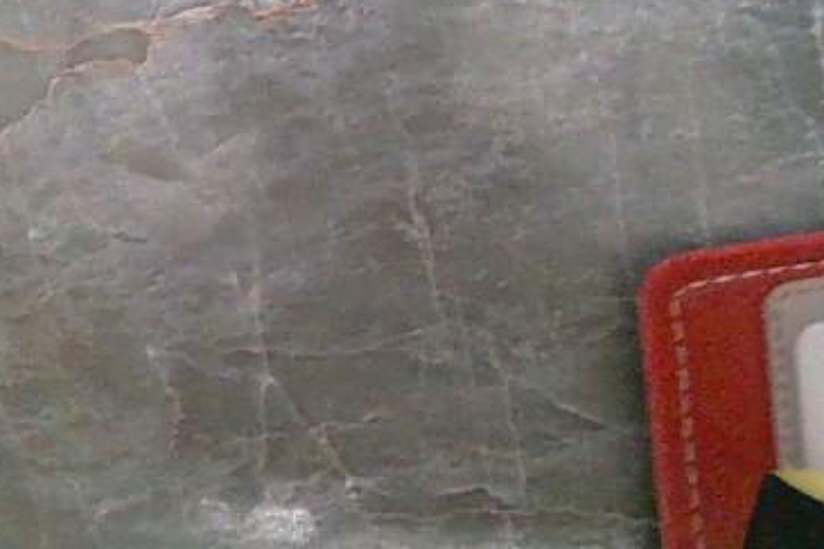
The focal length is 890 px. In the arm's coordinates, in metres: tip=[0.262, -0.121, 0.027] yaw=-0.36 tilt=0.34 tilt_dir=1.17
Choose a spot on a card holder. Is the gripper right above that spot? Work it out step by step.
Card holder: pixel (798, 351)
Going straight down, the gripper lands at: (309, 450)
Gap right in the image ≈ 0.059 m
Gap up in the image ≈ 0.013 m
Image right, in the arm's axes = (cos(yaw), sin(yaw)) = (cos(-0.36), sin(-0.36)) = (0.936, -0.352)
Image up, in the arm's axes = (-sin(yaw), cos(yaw)) = (0.352, 0.936)
Move = gap right · image right + gap up · image up = 0.059 · (0.936, -0.352) + 0.013 · (0.352, 0.936) = (0.060, -0.009) m
Goal = tip + move = (0.262, -0.121) + (0.060, -0.009) = (0.322, -0.130) m
Length of the move = √(0.060² + (-0.009)²) = 0.061 m
Lined up (within 0.02 m)? 0.061 ≥ 0.02, so no
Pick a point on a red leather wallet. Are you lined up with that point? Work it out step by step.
Red leather wallet: pixel (707, 344)
Going straight down, the gripper lands at: (309, 450)
Gap right in the image ≈ 0.048 m
Gap up in the image ≈ 0.014 m
Image right, in the arm's axes = (cos(yaw), sin(yaw)) = (cos(-0.36), sin(-0.36)) = (0.936, -0.352)
Image up, in the arm's axes = (-sin(yaw), cos(yaw)) = (0.352, 0.936)
Move = gap right · image right + gap up · image up = 0.048 · (0.936, -0.352) + 0.014 · (0.352, 0.936) = (0.050, -0.004) m
Goal = tip + move = (0.262, -0.121) + (0.050, -0.004) = (0.312, -0.125) m
Length of the move = √(0.050² + (-0.004)²) = 0.050 m
Lined up (within 0.02 m)? 0.050 ≥ 0.02, so no
